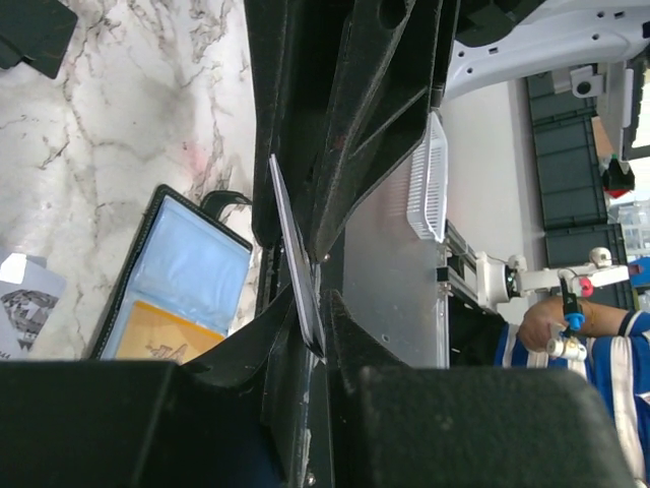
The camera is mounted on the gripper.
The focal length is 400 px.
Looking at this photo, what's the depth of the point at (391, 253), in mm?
The point at (391, 253) sits about 659 mm away.
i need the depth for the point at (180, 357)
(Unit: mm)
Around 286 mm.
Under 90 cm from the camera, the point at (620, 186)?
No
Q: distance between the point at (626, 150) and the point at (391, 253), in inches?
15.3 in or so.
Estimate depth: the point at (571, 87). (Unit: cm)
It's about 75.5 cm away.
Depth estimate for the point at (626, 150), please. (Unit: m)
About 0.601 m from the camera.
